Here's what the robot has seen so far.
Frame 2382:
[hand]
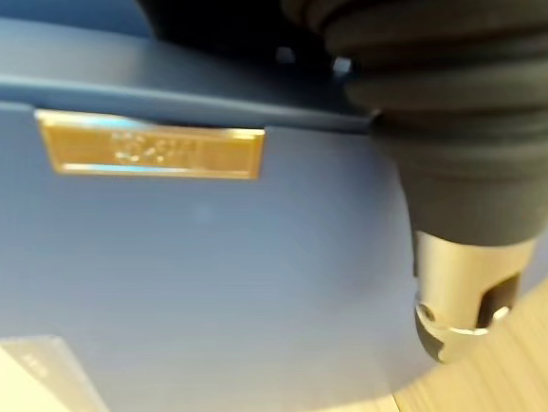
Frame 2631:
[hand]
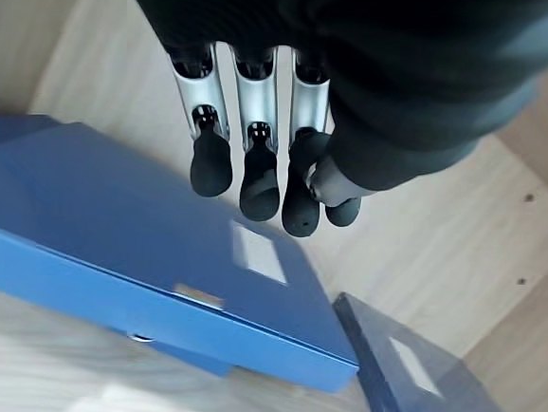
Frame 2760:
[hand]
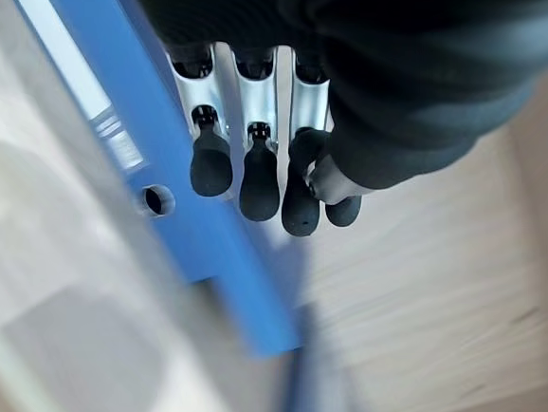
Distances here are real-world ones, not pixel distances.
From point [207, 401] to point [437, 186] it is 412 millimetres.
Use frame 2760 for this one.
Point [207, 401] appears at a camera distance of 207 millimetres.
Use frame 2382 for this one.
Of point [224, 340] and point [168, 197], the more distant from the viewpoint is point [224, 340].
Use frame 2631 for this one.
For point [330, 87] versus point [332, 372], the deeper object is point [332, 372].
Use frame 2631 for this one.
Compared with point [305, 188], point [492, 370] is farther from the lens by 378 millimetres.
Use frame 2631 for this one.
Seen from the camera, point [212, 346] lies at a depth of 221 millimetres.
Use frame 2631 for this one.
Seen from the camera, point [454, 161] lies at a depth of 68 millimetres.
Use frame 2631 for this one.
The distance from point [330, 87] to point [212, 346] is 210 millimetres.
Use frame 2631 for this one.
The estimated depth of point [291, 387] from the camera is 280 millimetres.
